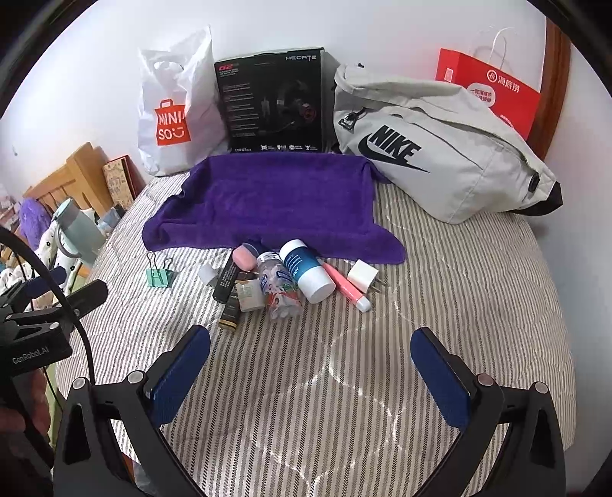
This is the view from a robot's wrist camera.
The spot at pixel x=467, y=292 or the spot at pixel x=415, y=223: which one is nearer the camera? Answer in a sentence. Of the spot at pixel x=415, y=223 and the spot at pixel x=467, y=292, the one nearer the lens is the spot at pixel x=467, y=292.
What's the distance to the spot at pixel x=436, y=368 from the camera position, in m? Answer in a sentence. The spot at pixel x=436, y=368 appears at a camera distance of 0.08 metres.
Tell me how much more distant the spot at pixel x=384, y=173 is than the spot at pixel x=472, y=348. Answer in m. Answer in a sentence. Subtracting the depth of the spot at pixel x=472, y=348 from that of the spot at pixel x=384, y=173 gives 0.16 metres.
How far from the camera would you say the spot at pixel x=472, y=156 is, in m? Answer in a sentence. In this image, the depth of the spot at pixel x=472, y=156 is roughly 0.24 metres.
